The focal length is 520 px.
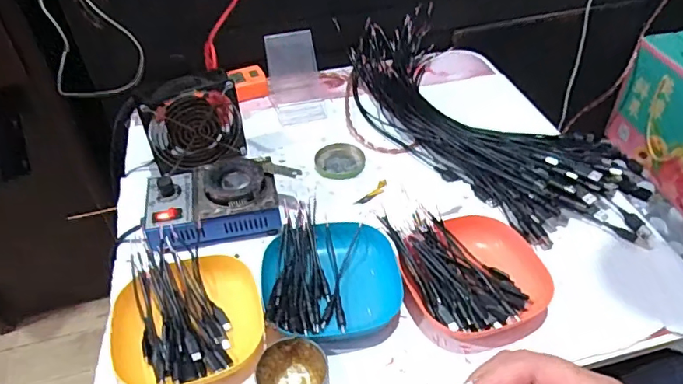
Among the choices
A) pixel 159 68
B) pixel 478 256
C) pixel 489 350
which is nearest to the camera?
pixel 489 350

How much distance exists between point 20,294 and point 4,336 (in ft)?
0.32

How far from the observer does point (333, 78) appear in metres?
0.85

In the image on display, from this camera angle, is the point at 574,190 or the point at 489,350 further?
the point at 574,190

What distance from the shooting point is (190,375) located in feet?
1.51

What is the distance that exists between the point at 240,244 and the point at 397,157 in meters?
0.25

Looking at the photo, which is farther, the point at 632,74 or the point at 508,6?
the point at 632,74

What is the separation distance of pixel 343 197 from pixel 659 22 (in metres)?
0.79

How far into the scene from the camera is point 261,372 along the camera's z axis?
0.46m

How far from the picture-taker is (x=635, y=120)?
1.07m

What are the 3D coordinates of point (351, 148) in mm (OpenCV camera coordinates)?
(13, -59, 710)

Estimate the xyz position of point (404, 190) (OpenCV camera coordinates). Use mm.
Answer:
(80, -2, 655)

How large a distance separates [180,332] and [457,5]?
2.274ft

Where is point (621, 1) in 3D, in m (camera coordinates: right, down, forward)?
(0.503, -0.343, 0.932)

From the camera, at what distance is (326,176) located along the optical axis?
0.68 m

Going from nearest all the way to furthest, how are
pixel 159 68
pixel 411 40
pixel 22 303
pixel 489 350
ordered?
pixel 489 350
pixel 159 68
pixel 411 40
pixel 22 303

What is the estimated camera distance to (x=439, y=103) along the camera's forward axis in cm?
82.6

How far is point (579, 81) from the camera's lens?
104.3cm

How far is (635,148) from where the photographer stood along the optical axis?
42.38 inches

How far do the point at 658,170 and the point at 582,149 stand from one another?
485 mm

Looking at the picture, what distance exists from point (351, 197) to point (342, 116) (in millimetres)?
172

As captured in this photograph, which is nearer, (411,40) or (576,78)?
(411,40)

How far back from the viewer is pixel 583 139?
2.266 feet
